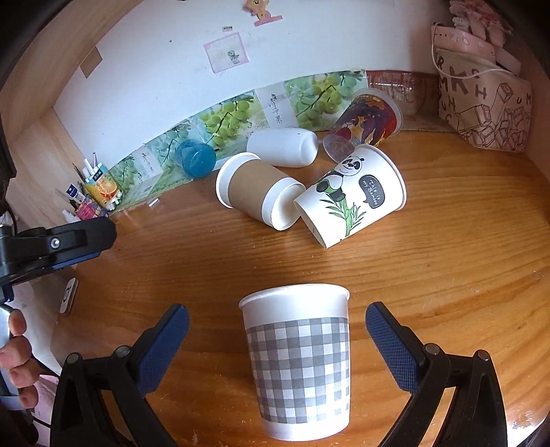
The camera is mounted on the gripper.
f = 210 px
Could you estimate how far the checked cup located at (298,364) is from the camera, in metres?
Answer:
0.090 m
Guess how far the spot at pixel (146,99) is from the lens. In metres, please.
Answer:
0.319 m
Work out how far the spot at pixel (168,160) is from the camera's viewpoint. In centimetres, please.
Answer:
45.3 cm
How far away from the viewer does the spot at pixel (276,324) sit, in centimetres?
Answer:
9.7 cm
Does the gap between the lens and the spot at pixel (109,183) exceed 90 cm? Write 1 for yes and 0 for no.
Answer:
0
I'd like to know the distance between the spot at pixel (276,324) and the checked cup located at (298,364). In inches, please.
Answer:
0.9 in
